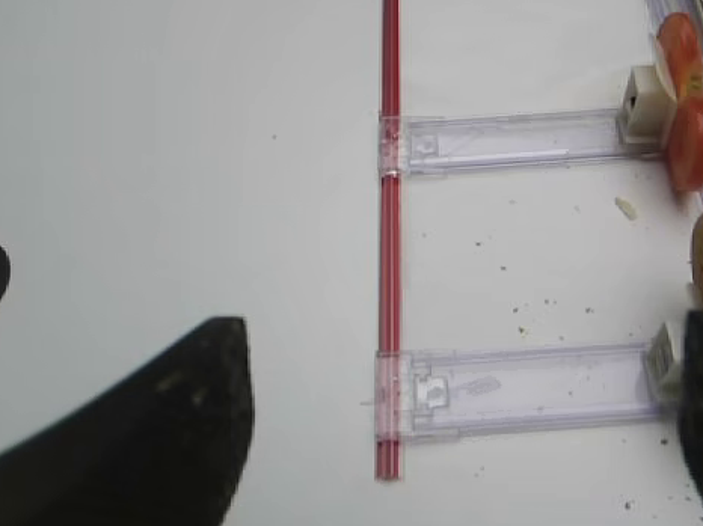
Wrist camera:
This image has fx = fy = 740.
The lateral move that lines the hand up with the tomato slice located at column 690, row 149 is 4.2 inches to the right.
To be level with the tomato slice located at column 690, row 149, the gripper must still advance 8.9 inches.
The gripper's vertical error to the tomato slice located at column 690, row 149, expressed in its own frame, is 1.4 inches down.
